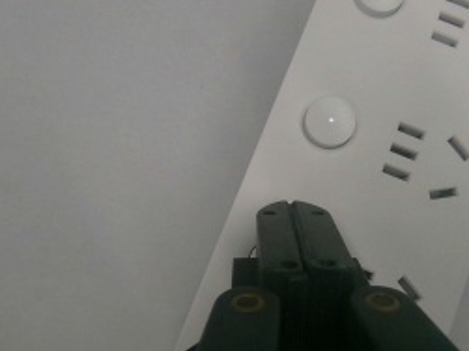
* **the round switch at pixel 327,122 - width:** 1.4 cm
